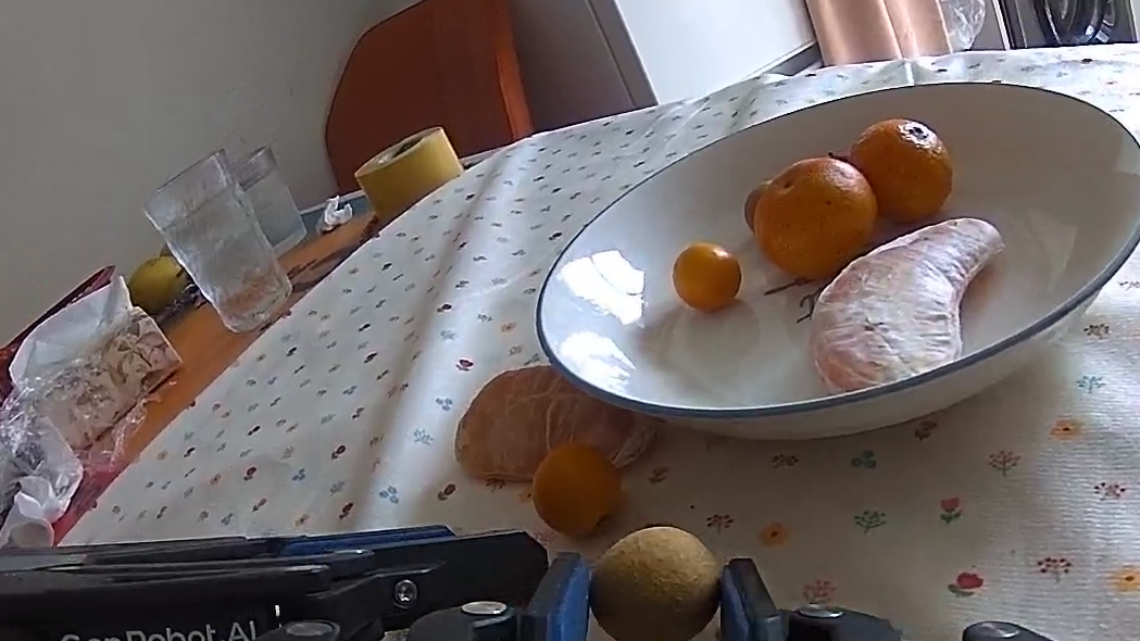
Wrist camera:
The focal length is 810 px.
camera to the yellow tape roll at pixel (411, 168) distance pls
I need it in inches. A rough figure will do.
approximately 23 in
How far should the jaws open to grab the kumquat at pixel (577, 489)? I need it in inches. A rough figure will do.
approximately 1 in
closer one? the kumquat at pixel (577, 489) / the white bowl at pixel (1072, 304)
the white bowl
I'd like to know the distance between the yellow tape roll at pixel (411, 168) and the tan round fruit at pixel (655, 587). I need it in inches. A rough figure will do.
approximately 20 in
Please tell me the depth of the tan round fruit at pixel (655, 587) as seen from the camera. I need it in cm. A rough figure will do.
approximately 13 cm
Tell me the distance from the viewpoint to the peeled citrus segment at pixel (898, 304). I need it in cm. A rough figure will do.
approximately 21 cm
